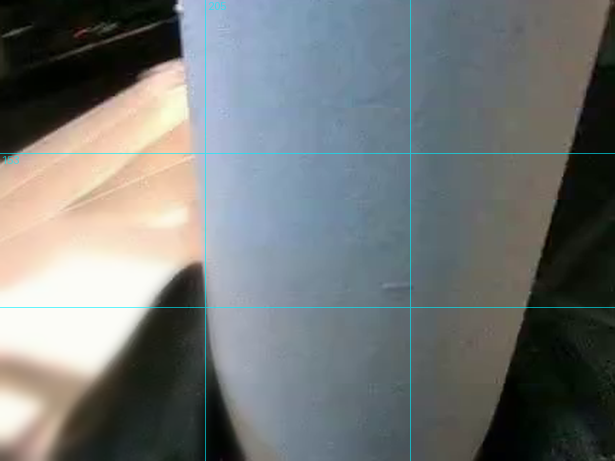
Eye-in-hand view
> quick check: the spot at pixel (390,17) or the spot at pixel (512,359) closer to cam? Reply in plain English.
I'd say the spot at pixel (390,17).
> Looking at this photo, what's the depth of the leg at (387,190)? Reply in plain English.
The leg at (387,190) sits about 4.9 cm away.
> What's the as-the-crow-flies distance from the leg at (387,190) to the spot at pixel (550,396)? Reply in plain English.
My estimate is 3.5 cm.
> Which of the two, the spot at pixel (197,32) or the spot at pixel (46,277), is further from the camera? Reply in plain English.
Probably the spot at pixel (46,277).
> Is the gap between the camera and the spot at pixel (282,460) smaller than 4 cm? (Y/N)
N.
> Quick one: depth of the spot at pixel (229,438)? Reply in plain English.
7.1 cm or so.
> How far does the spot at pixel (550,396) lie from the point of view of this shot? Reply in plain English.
6.5 cm from the camera.
